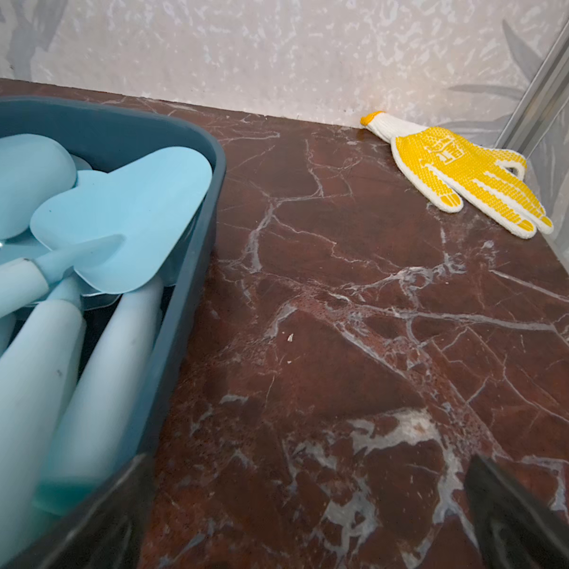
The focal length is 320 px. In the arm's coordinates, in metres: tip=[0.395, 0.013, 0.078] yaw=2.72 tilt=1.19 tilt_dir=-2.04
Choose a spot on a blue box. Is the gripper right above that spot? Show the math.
Blue box: pixel (85, 118)
Where the gripper would land: (291, 510)
Offset right in the image ≈ -0.155 m
Offset up in the image ≈ 0.196 m
Image right, in the arm's axes = (cos(yaw), sin(yaw)) = (cos(2.72), sin(2.72)) = (-0.912, 0.409)
Image up, in the arm's axes = (-sin(yaw), cos(yaw)) = (-0.409, -0.912)
Move = offset right × image right + offset up × image up = -0.155 × (-0.912, 0.409) + 0.196 × (-0.409, -0.912) = (0.061, -0.242) m
New position = tip + move = (0.395, 0.013) + (0.061, -0.242) = (0.456, -0.229) m
Distance to move = √(0.061² + (-0.242)²) = 0.250 m
Lined up (within 0.02 m)? 0.250 ≥ 0.02, so no
